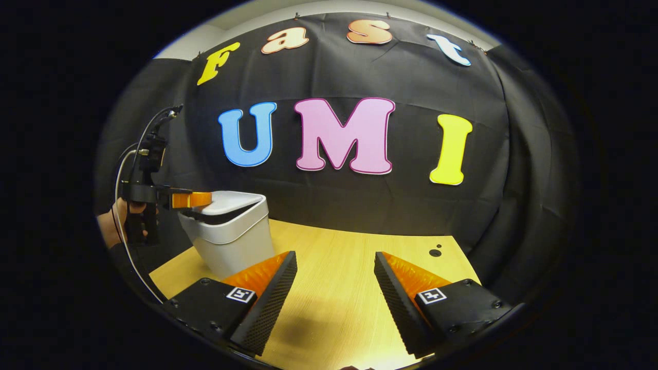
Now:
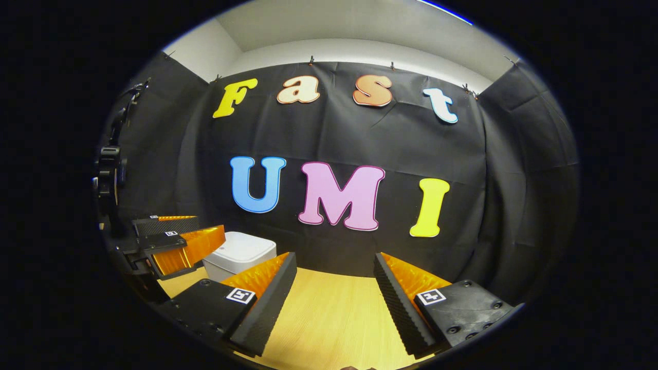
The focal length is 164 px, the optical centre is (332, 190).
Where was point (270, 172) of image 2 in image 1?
[260, 119]
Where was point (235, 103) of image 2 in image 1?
[218, 66]
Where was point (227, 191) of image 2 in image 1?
[219, 151]
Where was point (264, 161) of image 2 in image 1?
[252, 109]
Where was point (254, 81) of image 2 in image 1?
[236, 44]
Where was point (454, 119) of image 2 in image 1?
[467, 62]
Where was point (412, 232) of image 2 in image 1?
[433, 177]
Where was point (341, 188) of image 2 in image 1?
[343, 124]
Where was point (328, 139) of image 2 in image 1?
[323, 74]
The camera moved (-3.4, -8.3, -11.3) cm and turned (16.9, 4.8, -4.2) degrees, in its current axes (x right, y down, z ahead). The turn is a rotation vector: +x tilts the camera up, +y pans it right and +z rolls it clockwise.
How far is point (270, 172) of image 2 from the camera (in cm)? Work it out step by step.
Same point in image 1: (260, 119)
Lens distortion: too large to triangulate
Depth by eye ≈ 74.1 cm
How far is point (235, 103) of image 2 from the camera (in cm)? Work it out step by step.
Same point in image 1: (218, 66)
Lens distortion: too large to triangulate
Depth by eye ≈ 72.4 cm
